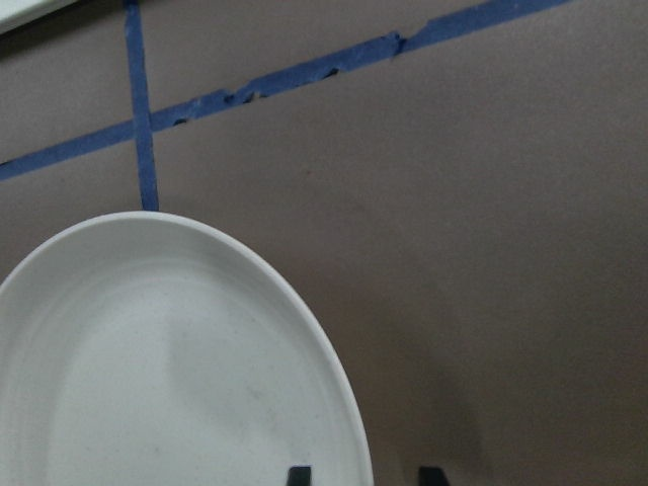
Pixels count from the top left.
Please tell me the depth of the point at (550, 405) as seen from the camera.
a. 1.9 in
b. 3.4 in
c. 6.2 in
c
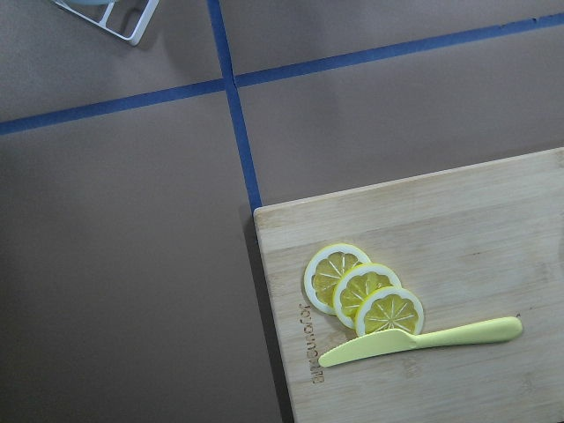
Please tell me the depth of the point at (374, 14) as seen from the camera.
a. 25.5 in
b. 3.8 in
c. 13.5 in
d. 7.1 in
c
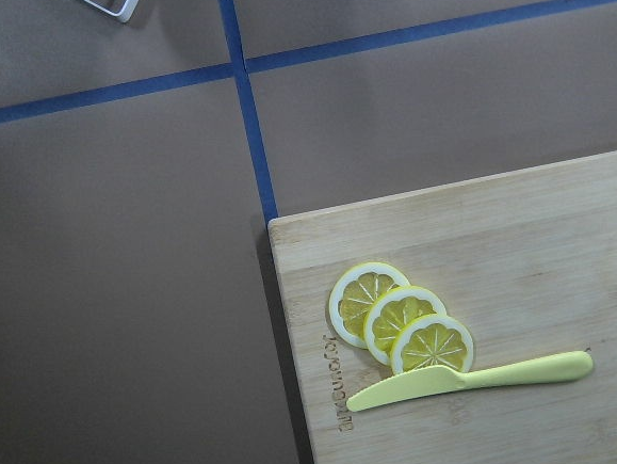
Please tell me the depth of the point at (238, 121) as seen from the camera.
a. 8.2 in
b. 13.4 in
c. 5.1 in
b
